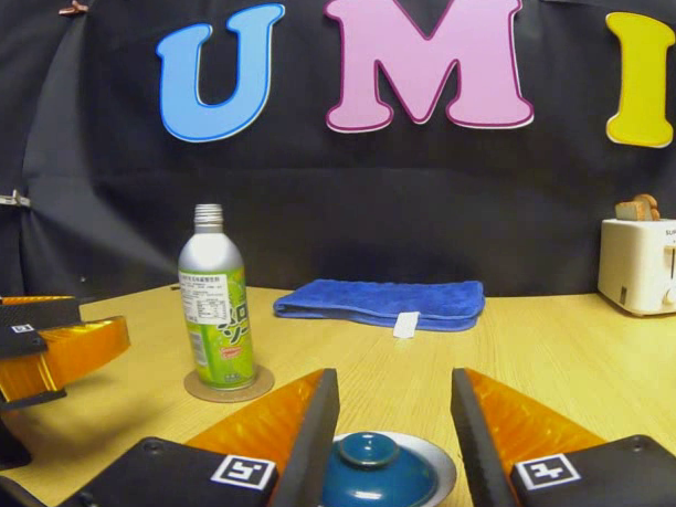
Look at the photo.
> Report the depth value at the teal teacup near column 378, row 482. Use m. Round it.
0.12 m.
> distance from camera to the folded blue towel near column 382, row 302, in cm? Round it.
63 cm.
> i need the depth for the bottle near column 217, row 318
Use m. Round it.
0.32 m.
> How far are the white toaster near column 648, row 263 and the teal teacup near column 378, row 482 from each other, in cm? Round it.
54 cm.
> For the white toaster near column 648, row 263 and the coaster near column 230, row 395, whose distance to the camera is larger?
The white toaster.
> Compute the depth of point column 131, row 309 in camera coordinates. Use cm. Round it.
63 cm.
